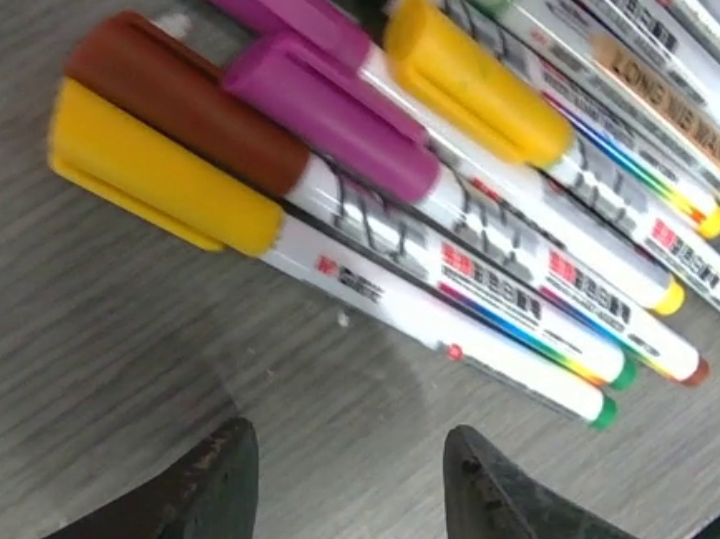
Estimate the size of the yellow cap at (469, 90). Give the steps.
True size ≈ 4.1 cm
Endpoints: (389, 21), (553, 161)
Size in pixels = √((553 − 389)² + (161 − 21)²) = 216 px
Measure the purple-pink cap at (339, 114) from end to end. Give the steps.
True size ≈ 4.0 cm
Endpoints: (246, 52), (436, 179)
Size in pixels = √((436 − 246)² + (179 − 52)²) = 229 px
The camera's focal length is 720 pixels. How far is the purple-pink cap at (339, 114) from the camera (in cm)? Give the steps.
Depth = focal length × true size / size in pixels = 720 × 4.0 / 229 = 12.6 cm
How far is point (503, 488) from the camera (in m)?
0.101
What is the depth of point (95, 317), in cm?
13.1
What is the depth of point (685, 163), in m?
0.159
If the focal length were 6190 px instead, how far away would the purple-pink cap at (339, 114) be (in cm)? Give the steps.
Depth = focal length × true size / size in pixels = 6190 × 4.0 / 229 = 108.1 cm
